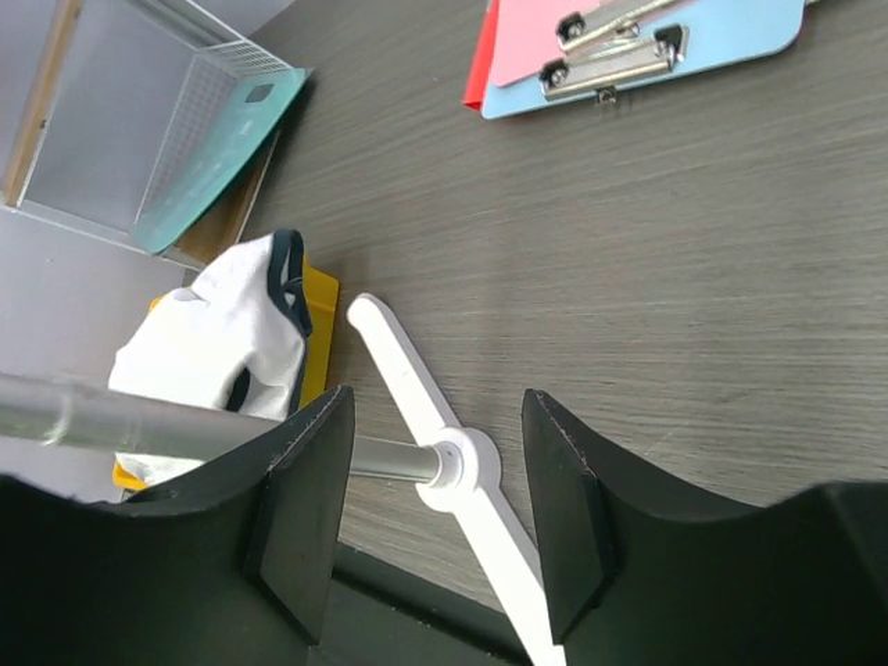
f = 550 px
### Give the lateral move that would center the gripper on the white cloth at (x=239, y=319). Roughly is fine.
left: 15cm

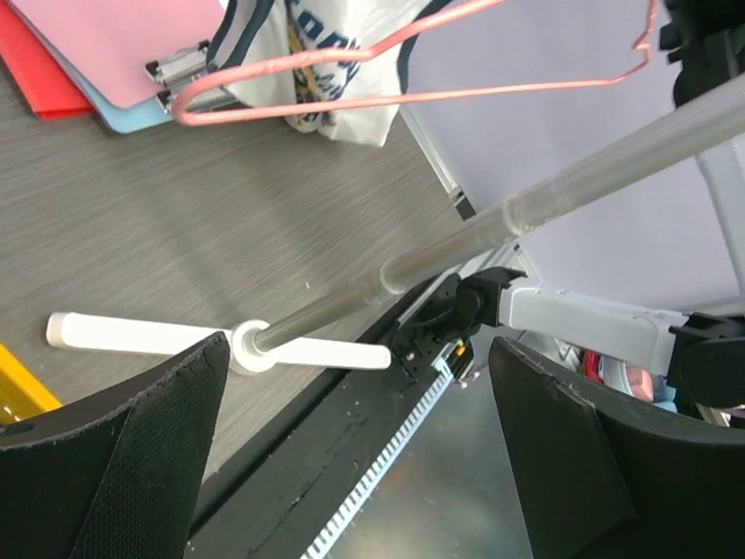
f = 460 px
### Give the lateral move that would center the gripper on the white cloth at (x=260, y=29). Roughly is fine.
left: 9cm

